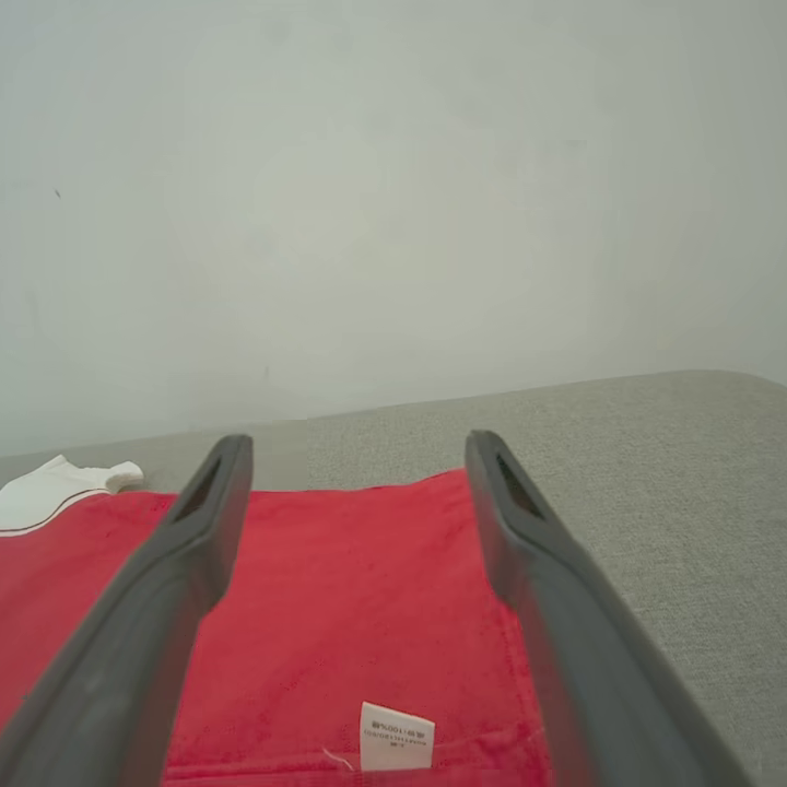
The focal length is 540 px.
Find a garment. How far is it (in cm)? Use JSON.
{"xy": [360, 619], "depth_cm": 26.7}
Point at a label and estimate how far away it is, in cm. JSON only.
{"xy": [399, 733], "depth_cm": 19.9}
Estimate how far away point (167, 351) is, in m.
0.677
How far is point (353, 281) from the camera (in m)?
0.633
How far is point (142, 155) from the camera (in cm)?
58.8
